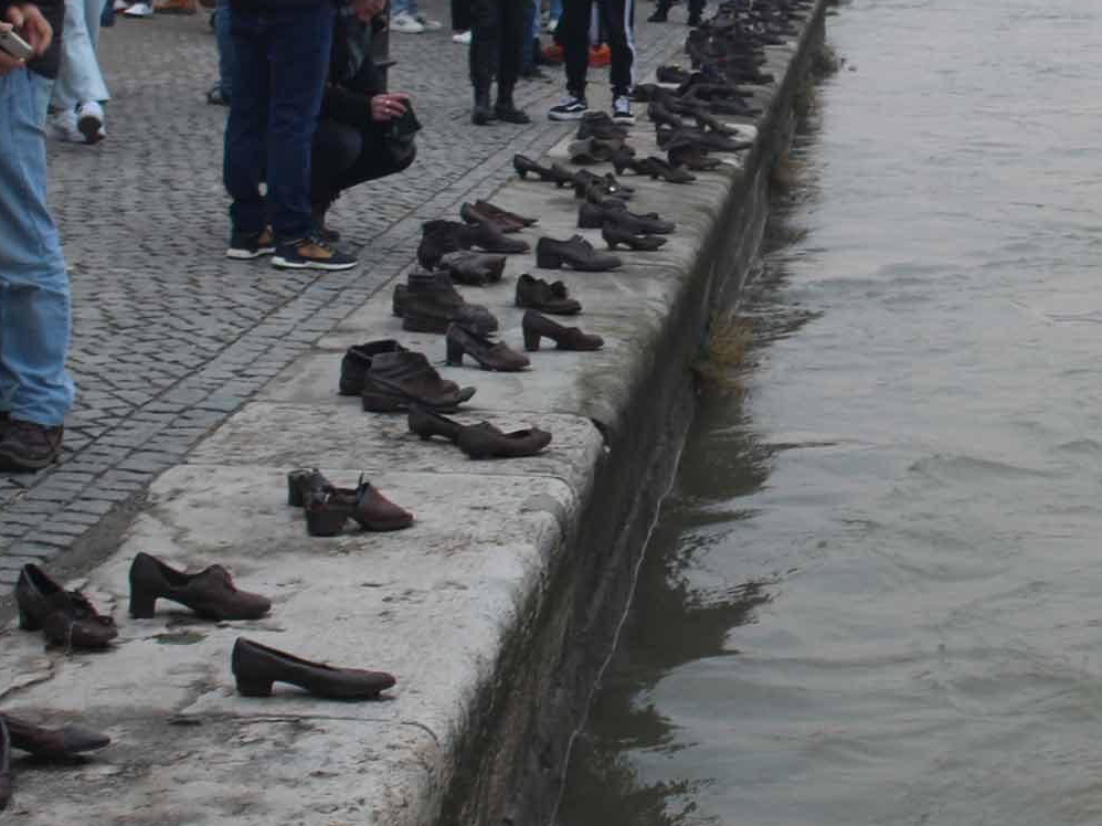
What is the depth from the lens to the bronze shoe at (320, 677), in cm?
351.8
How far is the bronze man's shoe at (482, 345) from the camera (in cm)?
569.5
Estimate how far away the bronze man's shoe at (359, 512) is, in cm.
436.3
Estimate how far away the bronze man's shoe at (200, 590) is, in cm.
388.7
